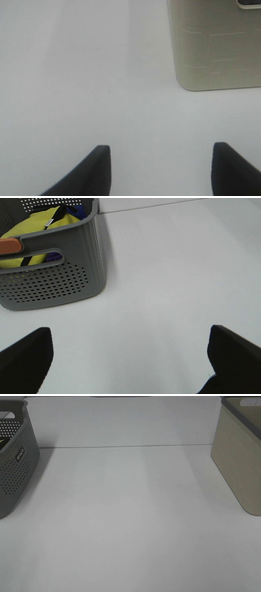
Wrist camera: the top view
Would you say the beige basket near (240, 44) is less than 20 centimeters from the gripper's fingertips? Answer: no
